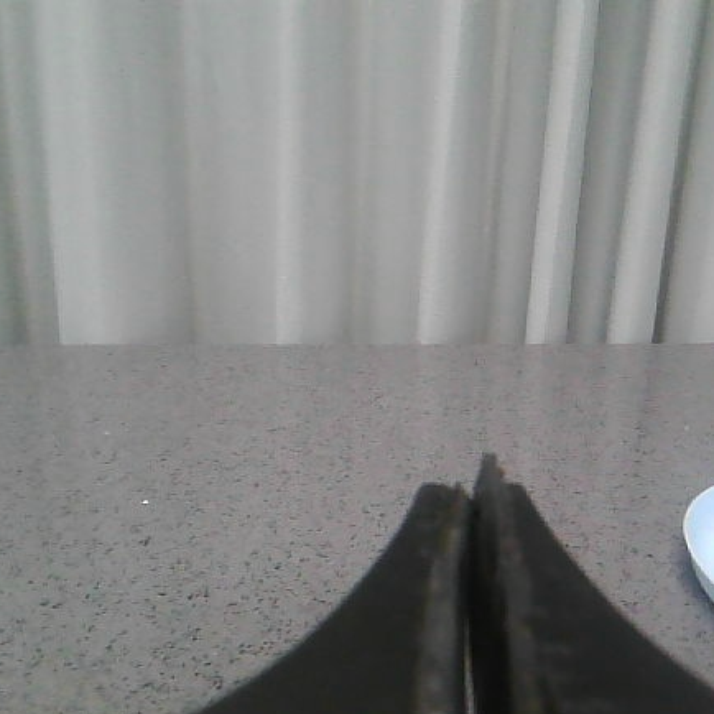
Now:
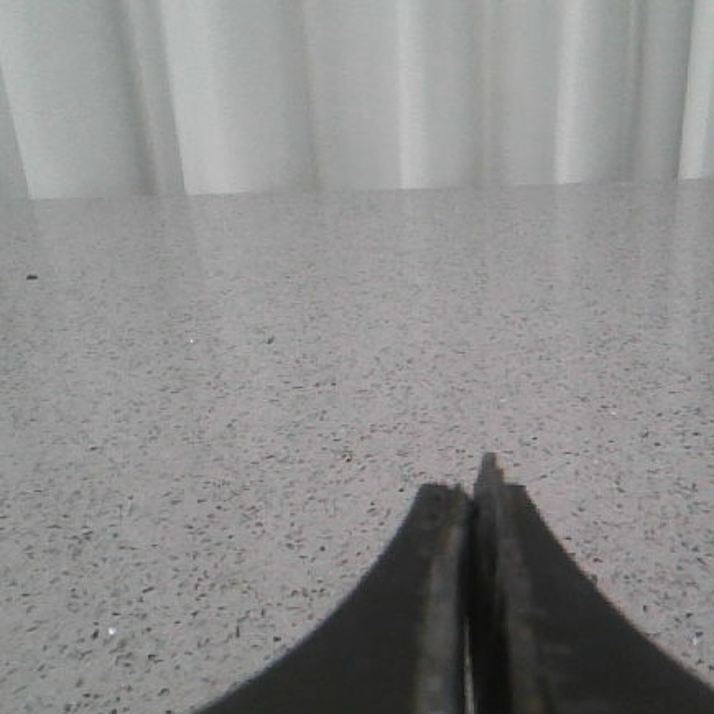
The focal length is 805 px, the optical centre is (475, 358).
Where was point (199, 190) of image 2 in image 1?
[74, 339]
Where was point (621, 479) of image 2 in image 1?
hidden
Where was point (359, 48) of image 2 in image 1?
[241, 218]
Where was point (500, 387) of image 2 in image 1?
hidden
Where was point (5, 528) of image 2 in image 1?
out of view
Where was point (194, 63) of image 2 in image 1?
[79, 223]
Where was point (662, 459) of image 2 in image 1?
hidden
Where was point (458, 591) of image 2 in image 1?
on the gripper
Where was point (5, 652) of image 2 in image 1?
out of view
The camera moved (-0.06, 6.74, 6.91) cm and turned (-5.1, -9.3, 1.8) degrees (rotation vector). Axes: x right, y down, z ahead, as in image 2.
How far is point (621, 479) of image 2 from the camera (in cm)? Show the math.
Match in image 1: hidden, so can't triangulate
Depth by eye ≈ 27.6 cm
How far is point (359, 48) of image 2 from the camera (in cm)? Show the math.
Match in image 1: (241, 218)
Lens distortion: small
With the camera's turn undone = (241, 218) rotated by (5.1, 9.3, -1.8) degrees = (369, 154)
Parallax in y = 154 - 48 = 106 px
Pixels from centre = 154 - 358 = -204 px
Depth = (focal length * move down - pixels from centre * move ahead) / parallax = (805 * 6.74 - (-204) * 6.91) / 106 = (5425.7 - (-1409.64)) / 106 = 6835.34 / 106 = 64.5 cm
